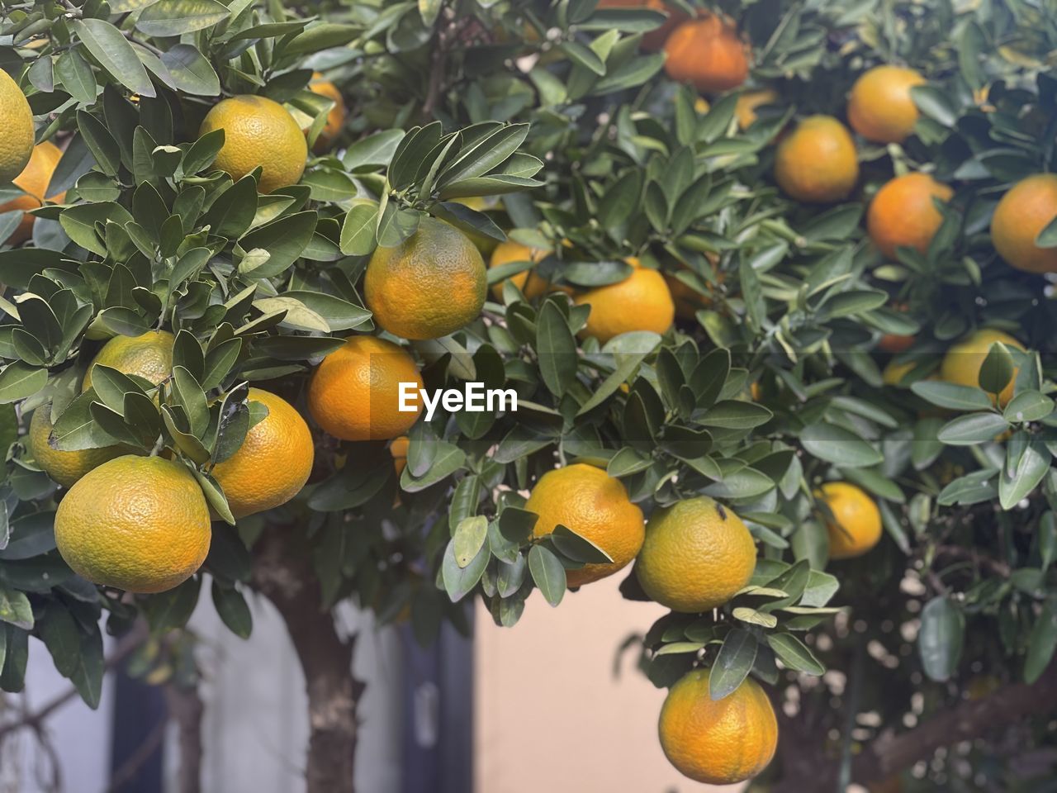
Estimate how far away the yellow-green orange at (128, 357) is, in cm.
56.8
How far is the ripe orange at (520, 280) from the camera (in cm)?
80.8
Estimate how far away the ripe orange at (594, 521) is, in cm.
66.1
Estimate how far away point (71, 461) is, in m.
0.574
